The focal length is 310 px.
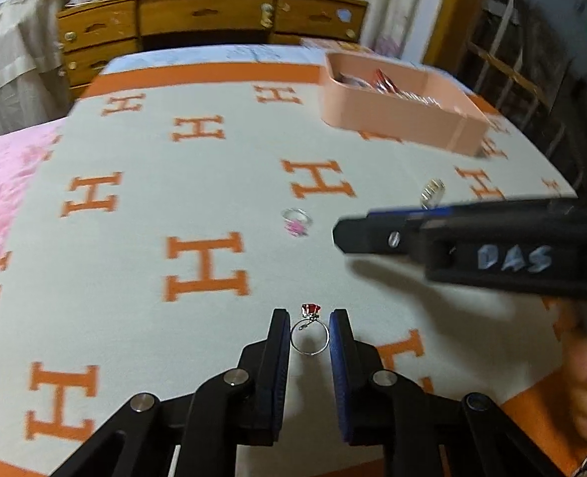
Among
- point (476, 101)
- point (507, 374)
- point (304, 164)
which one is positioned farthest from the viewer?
point (476, 101)

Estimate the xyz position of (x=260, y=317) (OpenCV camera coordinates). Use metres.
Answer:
(-0.017, 0.040, 0.153)

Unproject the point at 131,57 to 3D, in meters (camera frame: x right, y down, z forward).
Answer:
(-0.270, -0.298, 0.390)

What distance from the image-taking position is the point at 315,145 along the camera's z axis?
258mm

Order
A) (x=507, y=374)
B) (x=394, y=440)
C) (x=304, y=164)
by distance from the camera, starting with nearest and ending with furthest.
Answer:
1. (x=394, y=440)
2. (x=507, y=374)
3. (x=304, y=164)

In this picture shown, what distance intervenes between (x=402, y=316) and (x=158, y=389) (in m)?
0.135

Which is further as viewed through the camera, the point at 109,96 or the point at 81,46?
the point at 81,46

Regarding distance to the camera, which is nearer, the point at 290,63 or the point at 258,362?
the point at 258,362

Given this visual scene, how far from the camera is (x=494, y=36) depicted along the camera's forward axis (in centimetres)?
64.7

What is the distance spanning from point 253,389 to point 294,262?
0.343 feet

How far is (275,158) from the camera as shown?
0.784 ft

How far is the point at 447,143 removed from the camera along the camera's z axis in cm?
28.7

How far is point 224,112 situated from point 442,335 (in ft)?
0.878

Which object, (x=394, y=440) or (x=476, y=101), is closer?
(x=394, y=440)

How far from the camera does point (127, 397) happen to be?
11.6cm

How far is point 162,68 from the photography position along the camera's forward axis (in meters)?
0.352

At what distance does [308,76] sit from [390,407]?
0.399m

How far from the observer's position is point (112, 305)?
0.144 metres

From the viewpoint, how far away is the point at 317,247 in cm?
18.6

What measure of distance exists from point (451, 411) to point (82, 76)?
4.503 ft

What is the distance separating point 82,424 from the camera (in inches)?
3.98

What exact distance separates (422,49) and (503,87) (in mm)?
358

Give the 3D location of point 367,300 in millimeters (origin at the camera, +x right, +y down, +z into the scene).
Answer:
(42, 35, 167)
